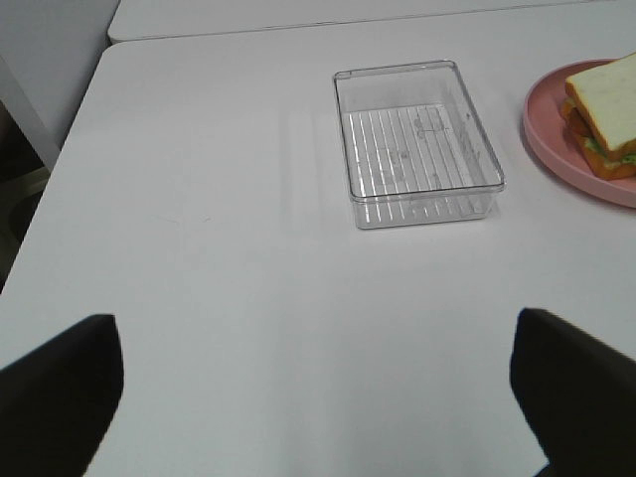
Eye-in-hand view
Query: What's the depth to point <31, 81>, in millimetres?
Result: 529 mm
Query: whether point <47, 258> is farther from the viewer than point <487, 318>
Return a boolean.
Result: true
Query: What depth would a depth sensor at the camera report for point <576, 249>, in millimetres?
Result: 426 mm
Query: Distance between point <318, 439> and point <31, 81> please
Report lengths in millimetres.
Result: 467 mm
Query: From where this photo was taken, how far away is point <370, 254>, in millimetres?
Result: 436 mm
